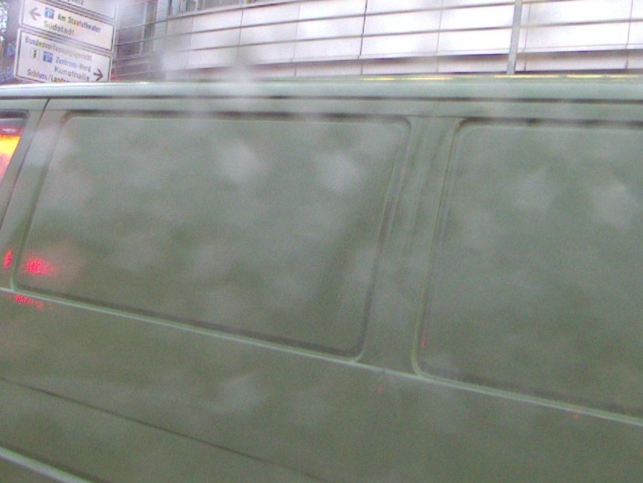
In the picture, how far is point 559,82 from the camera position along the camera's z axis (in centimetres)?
152

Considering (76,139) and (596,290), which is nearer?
(596,290)

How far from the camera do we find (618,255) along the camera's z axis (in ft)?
4.40

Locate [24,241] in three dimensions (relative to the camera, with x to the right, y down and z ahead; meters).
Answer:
(-0.85, 0.00, 2.08)

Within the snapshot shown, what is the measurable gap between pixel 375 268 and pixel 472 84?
445mm

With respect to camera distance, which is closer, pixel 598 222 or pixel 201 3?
pixel 598 222

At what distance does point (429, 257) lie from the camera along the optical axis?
4.58 ft

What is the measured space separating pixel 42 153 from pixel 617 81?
1556 mm

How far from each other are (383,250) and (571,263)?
1.50 ft

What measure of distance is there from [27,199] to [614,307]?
162 centimetres

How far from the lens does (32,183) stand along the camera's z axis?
213 centimetres

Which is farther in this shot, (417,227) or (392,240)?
(392,240)

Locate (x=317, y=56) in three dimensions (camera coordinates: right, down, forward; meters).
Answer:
(-0.01, -0.44, 1.82)

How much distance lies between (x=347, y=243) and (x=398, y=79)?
17.8 inches

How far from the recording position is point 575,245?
4.11 feet

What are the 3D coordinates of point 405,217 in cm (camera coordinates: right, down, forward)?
(16, -5, 141)

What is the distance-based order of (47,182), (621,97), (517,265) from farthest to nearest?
(47,182) > (517,265) > (621,97)

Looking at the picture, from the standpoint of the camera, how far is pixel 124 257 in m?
1.83

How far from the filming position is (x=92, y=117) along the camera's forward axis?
2.11m

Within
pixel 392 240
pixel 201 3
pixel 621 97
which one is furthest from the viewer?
pixel 201 3

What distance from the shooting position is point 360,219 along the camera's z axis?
163cm

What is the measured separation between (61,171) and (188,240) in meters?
0.67

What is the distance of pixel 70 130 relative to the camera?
2.14 metres
